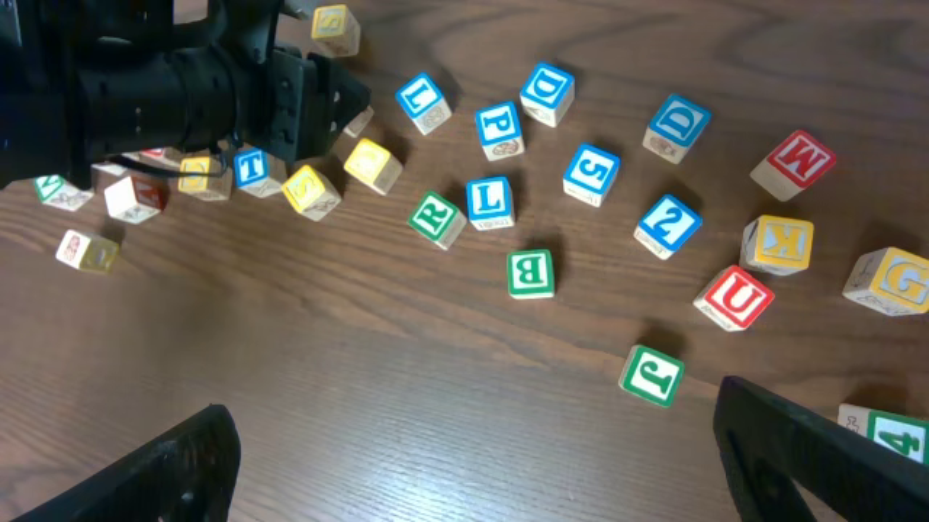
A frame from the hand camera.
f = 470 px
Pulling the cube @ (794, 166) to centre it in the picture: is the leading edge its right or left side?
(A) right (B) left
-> B
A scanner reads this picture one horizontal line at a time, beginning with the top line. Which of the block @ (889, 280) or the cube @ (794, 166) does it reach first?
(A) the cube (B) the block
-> A
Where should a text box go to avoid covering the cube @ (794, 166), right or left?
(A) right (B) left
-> B
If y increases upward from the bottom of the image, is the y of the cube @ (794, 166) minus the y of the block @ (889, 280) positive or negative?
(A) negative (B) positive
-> B
